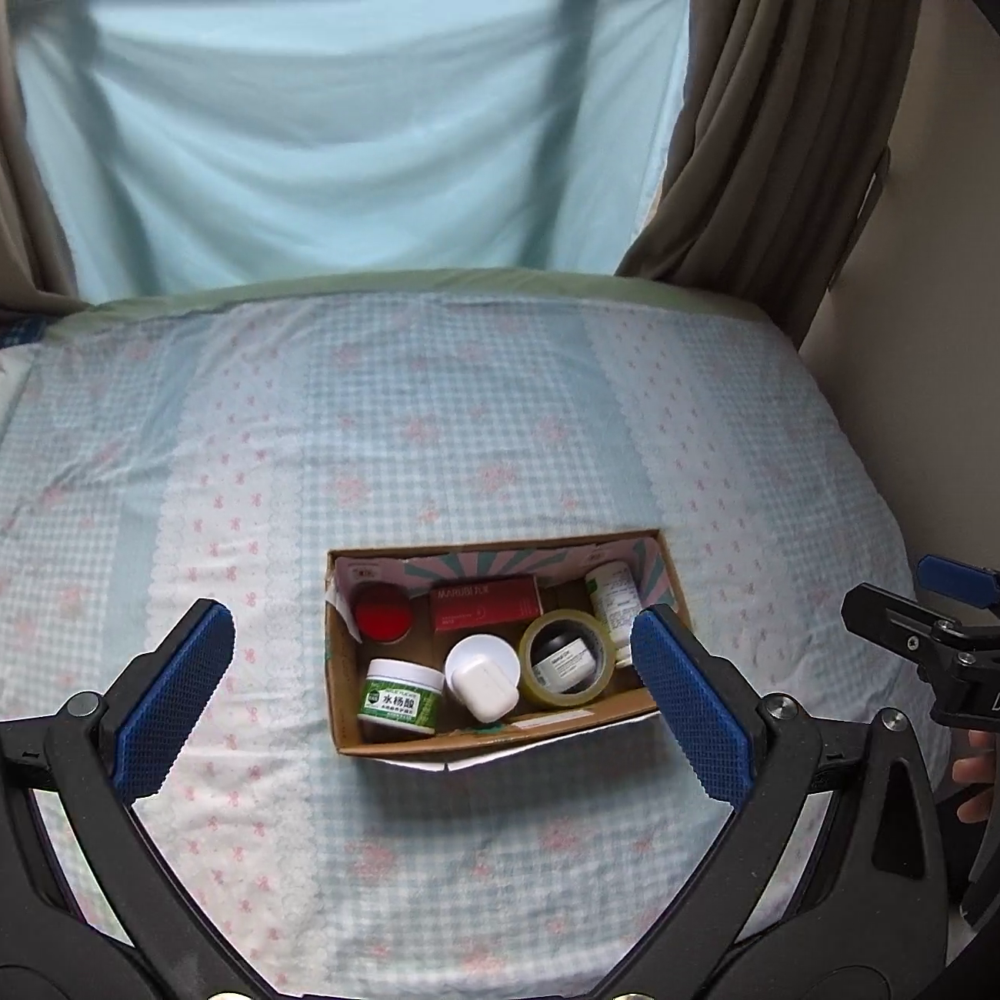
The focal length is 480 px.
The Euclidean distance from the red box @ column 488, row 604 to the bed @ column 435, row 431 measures 0.238 m.
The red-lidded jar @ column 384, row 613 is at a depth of 0.428 m.
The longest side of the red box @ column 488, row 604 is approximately 0.106 m.
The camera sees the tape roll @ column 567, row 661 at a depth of 0.397 m.
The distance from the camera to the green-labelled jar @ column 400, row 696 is 0.357 m.
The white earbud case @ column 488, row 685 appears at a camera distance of 0.374 m.
